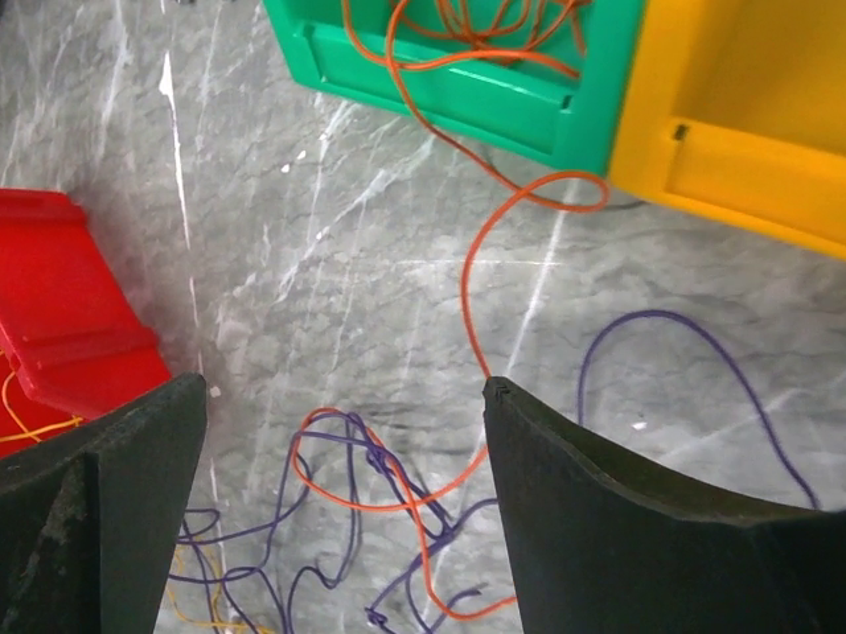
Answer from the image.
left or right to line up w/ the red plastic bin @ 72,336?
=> left
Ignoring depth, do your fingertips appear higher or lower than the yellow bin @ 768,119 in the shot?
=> lower
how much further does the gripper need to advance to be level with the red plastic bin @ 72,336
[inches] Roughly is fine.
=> around 3 inches
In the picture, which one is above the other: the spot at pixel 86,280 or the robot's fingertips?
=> the spot at pixel 86,280
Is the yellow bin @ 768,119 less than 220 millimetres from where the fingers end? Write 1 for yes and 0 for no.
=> 1
